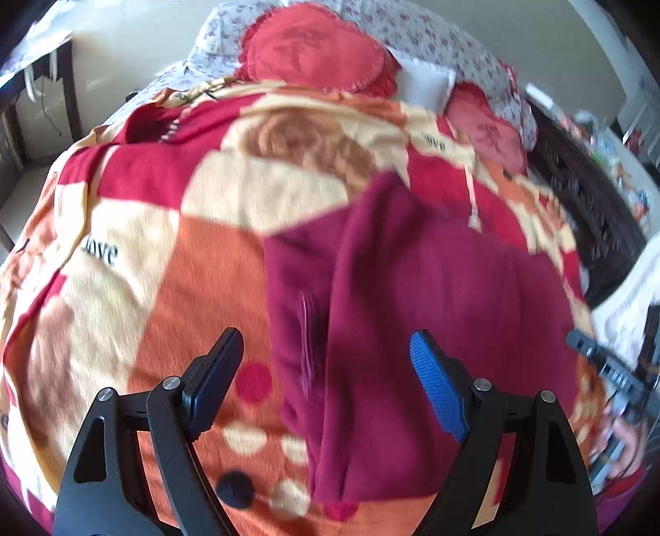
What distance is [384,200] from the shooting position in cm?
18.8

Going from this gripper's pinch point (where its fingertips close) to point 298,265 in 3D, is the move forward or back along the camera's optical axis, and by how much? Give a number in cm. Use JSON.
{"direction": "forward", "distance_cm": 3.9}

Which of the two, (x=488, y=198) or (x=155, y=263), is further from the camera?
(x=488, y=198)

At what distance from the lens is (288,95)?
30.0 cm

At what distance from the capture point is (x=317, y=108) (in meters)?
0.276

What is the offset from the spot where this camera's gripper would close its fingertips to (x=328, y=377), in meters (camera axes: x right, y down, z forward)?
(0.001, 0.029, 0.011)

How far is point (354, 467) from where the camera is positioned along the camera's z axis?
128mm

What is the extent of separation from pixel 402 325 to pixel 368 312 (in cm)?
3.4

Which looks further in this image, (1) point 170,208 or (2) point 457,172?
(2) point 457,172

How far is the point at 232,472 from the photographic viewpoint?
4.83 inches

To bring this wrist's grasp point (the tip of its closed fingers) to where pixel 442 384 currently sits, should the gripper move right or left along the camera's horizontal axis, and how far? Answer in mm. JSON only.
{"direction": "right", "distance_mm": 42}

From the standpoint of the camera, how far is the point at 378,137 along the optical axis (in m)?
0.315

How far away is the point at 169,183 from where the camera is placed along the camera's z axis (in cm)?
18.3

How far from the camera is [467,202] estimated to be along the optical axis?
358mm

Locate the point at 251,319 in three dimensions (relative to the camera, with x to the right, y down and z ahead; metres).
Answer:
(-0.056, 0.037, 0.181)

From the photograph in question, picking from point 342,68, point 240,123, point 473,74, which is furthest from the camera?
point 473,74

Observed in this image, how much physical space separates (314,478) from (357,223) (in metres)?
0.188

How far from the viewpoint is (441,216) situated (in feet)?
0.749

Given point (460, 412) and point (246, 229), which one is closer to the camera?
point (460, 412)

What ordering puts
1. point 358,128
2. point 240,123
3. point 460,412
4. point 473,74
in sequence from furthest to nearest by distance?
1. point 473,74
2. point 358,128
3. point 240,123
4. point 460,412

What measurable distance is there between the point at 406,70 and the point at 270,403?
29.77 inches

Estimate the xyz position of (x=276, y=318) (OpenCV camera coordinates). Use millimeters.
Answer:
(-34, 33, 168)

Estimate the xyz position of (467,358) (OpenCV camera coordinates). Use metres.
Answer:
(0.119, 0.075, 0.181)

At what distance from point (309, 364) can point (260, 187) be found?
0.145m

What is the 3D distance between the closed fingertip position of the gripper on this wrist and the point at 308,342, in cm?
2.8

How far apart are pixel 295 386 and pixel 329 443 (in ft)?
0.142

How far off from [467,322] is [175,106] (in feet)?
1.687
